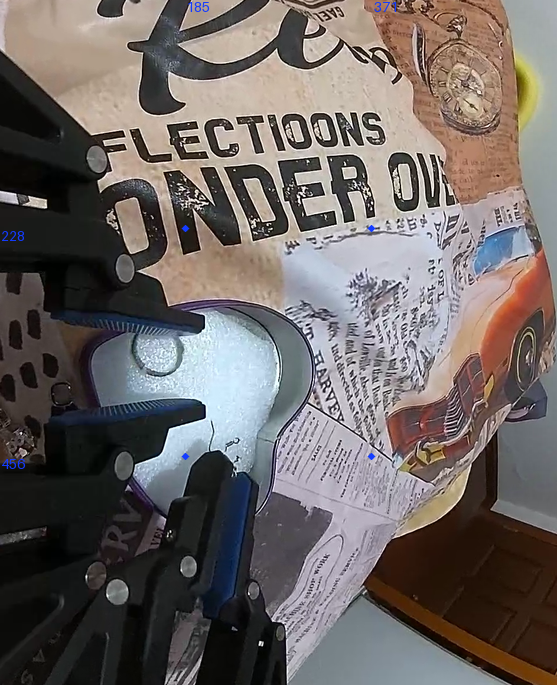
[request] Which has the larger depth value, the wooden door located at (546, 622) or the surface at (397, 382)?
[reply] the wooden door located at (546, 622)
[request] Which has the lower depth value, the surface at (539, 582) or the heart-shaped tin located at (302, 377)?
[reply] the heart-shaped tin located at (302, 377)
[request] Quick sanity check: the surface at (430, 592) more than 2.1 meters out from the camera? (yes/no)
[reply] no
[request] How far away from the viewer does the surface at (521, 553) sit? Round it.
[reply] 1.34 meters
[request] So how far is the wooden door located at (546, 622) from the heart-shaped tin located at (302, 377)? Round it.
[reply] 1.87 meters
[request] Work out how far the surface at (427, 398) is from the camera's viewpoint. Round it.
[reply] 0.28 meters
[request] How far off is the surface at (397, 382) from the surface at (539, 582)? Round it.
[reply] 1.85 meters
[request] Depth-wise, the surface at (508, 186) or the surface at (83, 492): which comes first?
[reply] the surface at (83, 492)
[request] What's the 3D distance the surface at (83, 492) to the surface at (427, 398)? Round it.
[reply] 0.27 meters
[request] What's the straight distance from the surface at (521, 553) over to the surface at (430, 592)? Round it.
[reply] 0.53 meters
